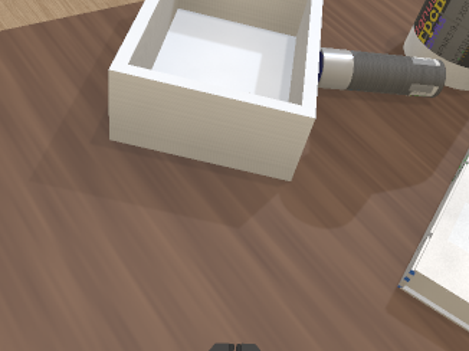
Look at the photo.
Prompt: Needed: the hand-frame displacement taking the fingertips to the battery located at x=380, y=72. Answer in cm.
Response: Right by 7.5 cm, up by 9.4 cm, forward by 12.0 cm

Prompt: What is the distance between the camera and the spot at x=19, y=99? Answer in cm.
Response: About 23.6 cm

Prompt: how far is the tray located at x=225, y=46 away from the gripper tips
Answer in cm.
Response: About 17.5 cm

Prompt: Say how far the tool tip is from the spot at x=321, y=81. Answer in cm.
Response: About 15.4 cm

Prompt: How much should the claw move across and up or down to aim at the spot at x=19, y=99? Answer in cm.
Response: Left by 9.8 cm, up by 8.0 cm

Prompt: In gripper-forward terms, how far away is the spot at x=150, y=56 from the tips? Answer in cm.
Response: About 9.8 cm

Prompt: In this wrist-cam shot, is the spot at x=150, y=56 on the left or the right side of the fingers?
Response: Left

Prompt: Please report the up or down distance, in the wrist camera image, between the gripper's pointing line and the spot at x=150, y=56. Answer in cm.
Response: Up by 10.1 cm

